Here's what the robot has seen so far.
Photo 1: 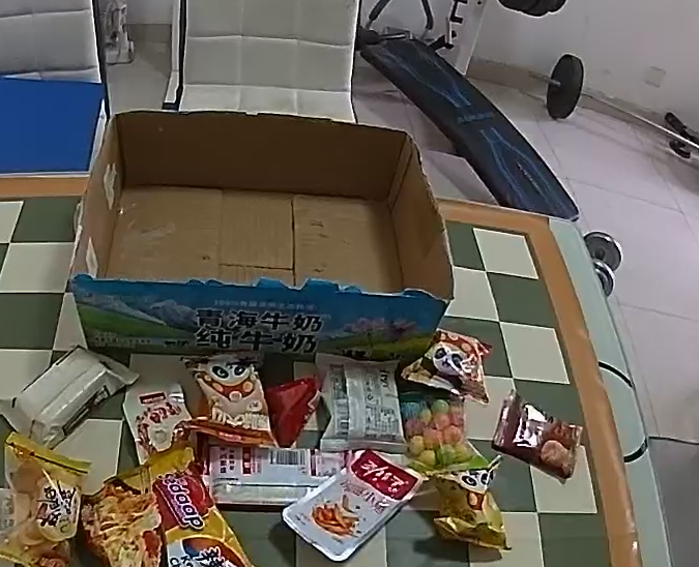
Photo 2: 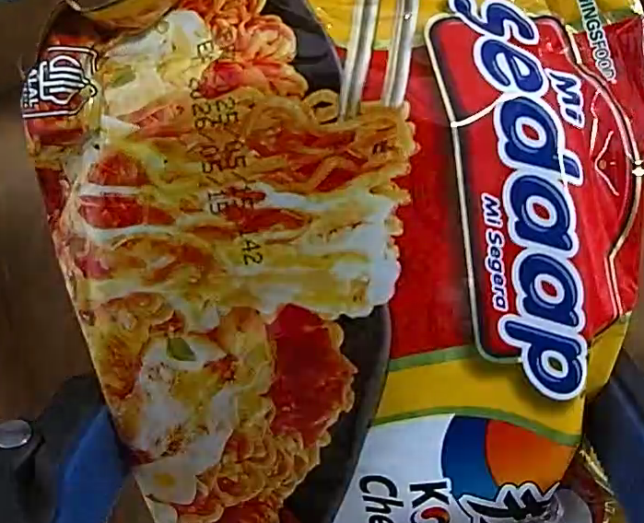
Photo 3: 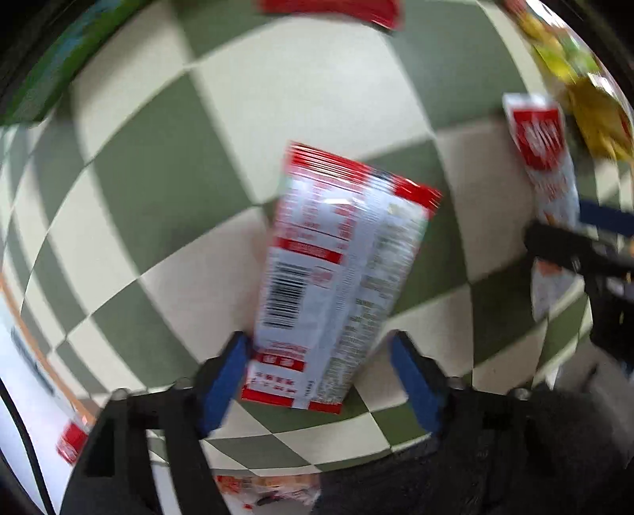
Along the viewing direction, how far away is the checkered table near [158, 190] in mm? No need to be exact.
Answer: ~96mm
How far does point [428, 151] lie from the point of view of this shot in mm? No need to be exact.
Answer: ~91mm
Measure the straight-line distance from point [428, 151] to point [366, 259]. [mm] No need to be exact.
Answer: ~58mm
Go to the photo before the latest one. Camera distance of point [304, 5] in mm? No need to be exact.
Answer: ~82mm
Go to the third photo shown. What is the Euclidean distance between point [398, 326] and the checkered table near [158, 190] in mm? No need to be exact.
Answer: ~144mm
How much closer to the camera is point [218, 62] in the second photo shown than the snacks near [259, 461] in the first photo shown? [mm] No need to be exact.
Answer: 442mm
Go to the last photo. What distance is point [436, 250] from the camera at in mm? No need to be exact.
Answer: ~109mm
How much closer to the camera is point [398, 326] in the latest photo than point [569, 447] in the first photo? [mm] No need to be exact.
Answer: 477mm
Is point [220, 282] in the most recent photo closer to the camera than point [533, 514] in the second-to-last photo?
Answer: no
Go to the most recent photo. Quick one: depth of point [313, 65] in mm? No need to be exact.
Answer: ~77mm
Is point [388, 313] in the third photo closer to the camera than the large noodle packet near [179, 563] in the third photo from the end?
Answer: yes
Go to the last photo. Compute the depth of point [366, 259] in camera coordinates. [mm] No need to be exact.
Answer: ~107mm
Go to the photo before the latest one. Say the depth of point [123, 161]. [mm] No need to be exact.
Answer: ~81mm
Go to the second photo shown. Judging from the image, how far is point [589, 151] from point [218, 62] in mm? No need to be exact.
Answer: ~60mm
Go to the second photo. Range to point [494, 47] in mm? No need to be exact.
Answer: ~81mm
